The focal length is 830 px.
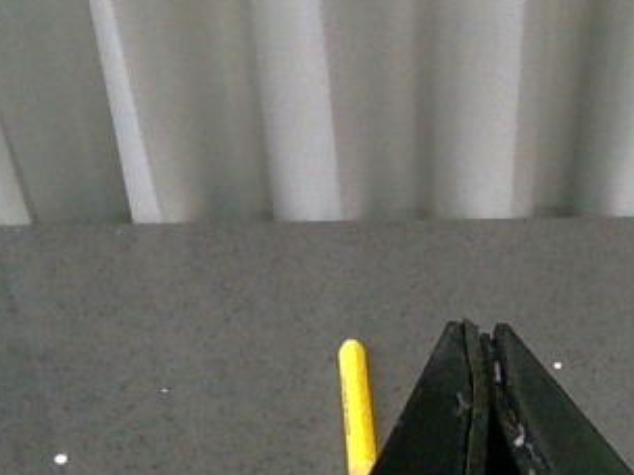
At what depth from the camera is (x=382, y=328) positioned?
0.555 metres

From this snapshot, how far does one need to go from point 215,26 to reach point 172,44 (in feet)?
0.153

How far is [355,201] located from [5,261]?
272 millimetres

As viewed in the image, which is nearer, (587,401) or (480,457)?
(480,457)

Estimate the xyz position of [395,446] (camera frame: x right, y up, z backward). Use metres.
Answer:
(0.007, -0.019, -0.077)

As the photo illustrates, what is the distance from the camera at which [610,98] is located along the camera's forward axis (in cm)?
62.9

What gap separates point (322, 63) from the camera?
0.584m

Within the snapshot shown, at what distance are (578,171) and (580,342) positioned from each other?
0.213 meters

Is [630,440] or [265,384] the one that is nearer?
[630,440]

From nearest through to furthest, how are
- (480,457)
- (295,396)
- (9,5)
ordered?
(480,457), (295,396), (9,5)

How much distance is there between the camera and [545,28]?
56.2cm

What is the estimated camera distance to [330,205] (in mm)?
671

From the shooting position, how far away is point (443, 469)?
74 millimetres

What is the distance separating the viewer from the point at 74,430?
0.499 meters

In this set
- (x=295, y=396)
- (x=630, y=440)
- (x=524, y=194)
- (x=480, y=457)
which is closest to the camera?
(x=480, y=457)

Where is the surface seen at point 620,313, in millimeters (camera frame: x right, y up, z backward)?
(204, -51, -550)

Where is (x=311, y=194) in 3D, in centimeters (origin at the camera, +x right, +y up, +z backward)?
(-0.3, 3.5, -67.3)

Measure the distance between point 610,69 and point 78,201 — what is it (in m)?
0.455

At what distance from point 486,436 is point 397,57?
0.587 metres

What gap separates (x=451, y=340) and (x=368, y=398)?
1.326 ft

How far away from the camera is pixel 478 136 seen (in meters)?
0.635

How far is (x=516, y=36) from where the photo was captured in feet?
1.836

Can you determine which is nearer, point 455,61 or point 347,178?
point 455,61
